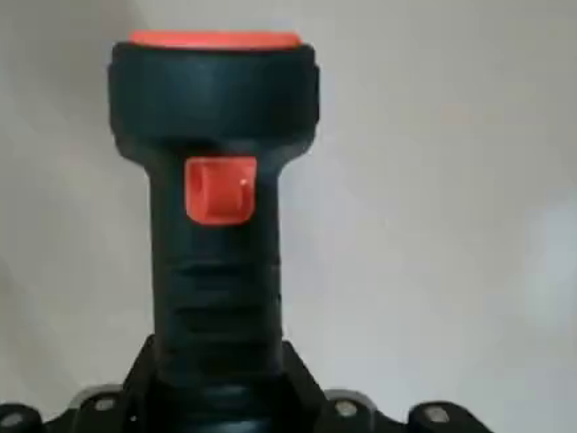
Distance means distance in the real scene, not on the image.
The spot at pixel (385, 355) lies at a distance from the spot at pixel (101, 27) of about 0.329 m.
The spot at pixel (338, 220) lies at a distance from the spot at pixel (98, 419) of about 0.267 m.
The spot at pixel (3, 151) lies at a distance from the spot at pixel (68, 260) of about 0.084 m.
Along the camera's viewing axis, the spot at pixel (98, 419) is 0.102 m out.
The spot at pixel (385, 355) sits 0.434 m from the camera.
